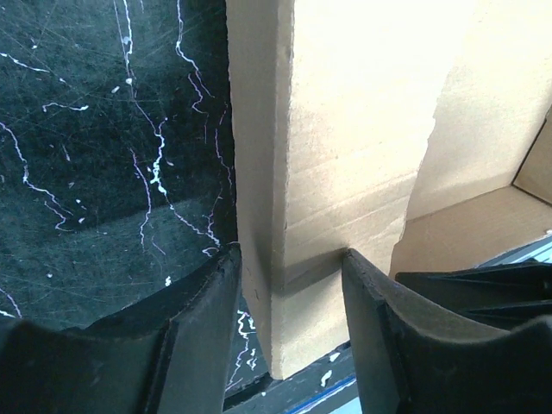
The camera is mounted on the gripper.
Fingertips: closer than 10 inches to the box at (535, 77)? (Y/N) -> Y
